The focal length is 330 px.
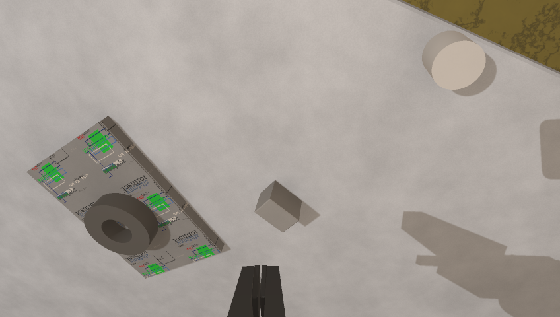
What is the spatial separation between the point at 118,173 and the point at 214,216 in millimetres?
101

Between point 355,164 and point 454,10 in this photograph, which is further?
point 454,10

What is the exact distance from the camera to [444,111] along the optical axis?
0.241m

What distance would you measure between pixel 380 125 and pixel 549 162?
0.131 meters

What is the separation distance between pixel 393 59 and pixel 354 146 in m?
0.074

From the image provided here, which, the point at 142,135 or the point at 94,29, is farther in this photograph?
the point at 142,135

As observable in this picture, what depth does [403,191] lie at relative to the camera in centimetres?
28.4

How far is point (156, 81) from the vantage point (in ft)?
0.866

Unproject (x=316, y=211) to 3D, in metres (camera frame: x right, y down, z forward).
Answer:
(0.035, 0.051, 0.312)

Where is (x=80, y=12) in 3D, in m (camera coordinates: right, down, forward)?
(-0.149, -0.109, 0.243)

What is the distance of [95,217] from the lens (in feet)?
1.043

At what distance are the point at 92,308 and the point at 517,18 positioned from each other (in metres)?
1.162

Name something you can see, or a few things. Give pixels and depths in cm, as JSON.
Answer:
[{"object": "cap", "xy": [453, 60], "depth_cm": 19.5}, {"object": "book", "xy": [133, 176], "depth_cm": 30.7}, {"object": "block", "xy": [279, 207], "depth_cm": 27.8}]

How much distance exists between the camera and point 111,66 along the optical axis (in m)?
0.263

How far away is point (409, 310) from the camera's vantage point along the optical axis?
368 mm

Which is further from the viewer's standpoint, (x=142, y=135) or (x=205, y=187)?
(x=205, y=187)

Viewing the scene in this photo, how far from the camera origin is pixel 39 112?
0.299 m

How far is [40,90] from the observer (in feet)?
0.938
